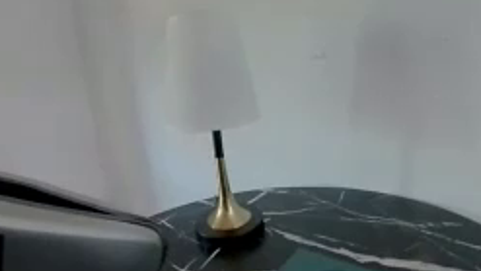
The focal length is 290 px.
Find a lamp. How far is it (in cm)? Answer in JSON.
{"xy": [211, 98], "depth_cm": 42.2}
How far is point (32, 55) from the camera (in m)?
1.21
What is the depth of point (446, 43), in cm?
44.2
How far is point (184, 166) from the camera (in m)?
1.03
